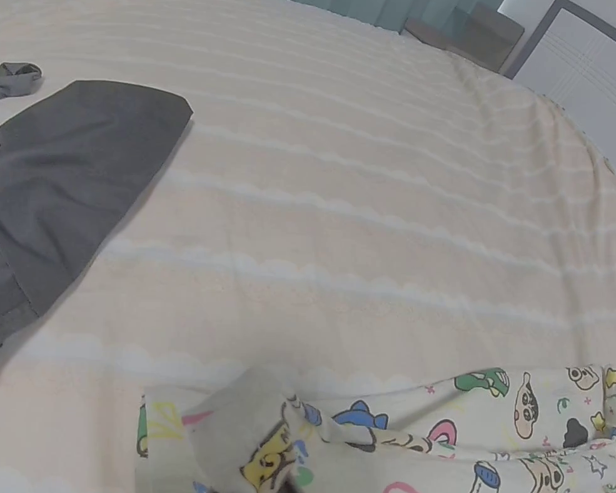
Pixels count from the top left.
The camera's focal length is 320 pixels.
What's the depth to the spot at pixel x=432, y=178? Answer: 397mm
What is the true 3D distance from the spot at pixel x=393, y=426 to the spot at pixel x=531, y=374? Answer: 153mm
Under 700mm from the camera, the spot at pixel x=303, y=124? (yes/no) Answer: yes
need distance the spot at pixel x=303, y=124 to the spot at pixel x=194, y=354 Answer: 292mm
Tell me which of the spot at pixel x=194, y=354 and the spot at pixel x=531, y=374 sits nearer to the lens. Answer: the spot at pixel x=194, y=354
